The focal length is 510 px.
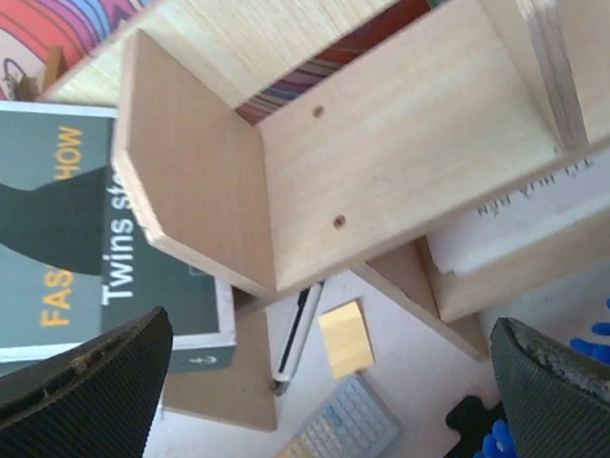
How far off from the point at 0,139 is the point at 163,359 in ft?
0.793

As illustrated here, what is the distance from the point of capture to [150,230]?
0.836ft

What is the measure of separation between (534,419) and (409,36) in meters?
0.283

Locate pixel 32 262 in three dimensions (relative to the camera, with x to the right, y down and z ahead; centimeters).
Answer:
(-14.5, 1.8, 28.0)

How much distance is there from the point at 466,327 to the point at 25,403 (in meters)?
0.411

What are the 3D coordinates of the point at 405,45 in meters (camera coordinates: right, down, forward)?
(0.066, -0.119, 0.338)

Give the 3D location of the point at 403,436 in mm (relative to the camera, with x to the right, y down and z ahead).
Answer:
(95, 201, 476)

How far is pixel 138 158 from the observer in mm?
263

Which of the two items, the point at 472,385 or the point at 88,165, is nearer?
the point at 88,165

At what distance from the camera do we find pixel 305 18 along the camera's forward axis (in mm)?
320

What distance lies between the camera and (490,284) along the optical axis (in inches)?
14.30

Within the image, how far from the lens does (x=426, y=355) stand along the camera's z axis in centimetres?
49.9

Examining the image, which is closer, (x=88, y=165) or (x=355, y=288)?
(x=88, y=165)

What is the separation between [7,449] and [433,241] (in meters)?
0.347

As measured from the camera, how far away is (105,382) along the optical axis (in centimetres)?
10.8

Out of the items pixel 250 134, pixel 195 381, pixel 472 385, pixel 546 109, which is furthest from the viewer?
pixel 195 381

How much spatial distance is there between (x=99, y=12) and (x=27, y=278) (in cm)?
50.9

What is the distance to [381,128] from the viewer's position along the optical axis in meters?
0.319

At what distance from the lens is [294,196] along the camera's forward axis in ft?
1.111

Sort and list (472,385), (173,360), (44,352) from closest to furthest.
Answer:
(44,352) → (173,360) → (472,385)

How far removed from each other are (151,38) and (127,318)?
16.7 centimetres

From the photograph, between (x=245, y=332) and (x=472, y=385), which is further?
(x=245, y=332)

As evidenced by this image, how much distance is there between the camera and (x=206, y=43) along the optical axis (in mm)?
326
